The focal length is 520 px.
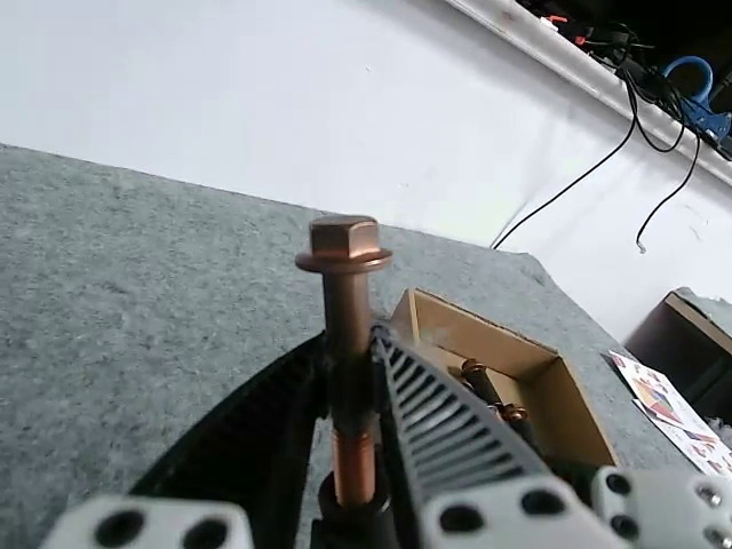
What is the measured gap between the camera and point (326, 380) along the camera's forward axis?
0.12 meters

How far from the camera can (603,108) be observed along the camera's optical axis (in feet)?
2.21

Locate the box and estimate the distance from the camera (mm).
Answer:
(452,334), 429 mm

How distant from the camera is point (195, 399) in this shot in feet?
0.90

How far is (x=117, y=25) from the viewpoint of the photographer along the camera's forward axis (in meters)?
0.37

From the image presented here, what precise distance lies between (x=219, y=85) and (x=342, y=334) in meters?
0.38

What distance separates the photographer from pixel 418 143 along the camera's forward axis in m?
0.57

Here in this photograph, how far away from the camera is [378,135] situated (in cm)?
54.0

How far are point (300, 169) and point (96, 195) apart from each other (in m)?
0.20

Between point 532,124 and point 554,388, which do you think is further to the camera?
point 532,124

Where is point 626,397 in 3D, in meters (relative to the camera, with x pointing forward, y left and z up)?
(0.546, -0.273, -0.127)

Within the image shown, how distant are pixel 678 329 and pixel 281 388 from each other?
1220 millimetres

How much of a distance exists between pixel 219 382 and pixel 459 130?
41.8cm

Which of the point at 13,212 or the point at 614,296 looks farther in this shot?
the point at 614,296

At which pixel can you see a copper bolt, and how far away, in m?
(345,332), 0.117 m

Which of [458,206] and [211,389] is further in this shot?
[458,206]

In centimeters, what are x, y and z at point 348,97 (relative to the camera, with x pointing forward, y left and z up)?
(49.7, 1.8, 17.2)

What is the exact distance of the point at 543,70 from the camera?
0.59 m

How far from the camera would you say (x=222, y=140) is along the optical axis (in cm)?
46.3
